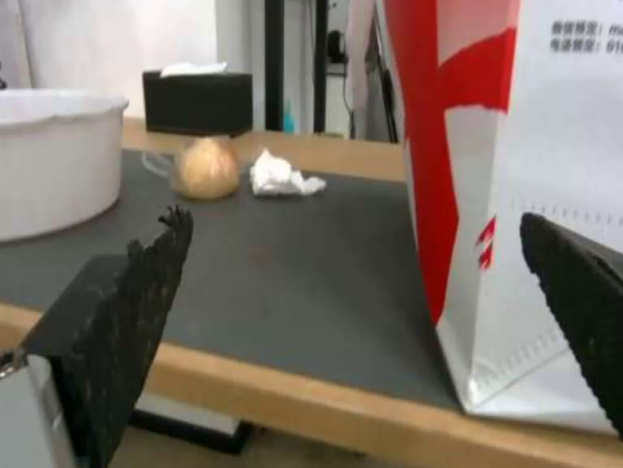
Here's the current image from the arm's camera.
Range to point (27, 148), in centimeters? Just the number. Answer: 37.5
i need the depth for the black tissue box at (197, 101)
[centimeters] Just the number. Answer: 81.1
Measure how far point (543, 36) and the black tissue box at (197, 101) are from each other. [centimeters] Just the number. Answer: 72.6
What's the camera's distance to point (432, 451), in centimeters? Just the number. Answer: 22.5
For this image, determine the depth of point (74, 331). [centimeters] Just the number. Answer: 8.0
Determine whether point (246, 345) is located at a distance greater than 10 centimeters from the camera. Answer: Yes
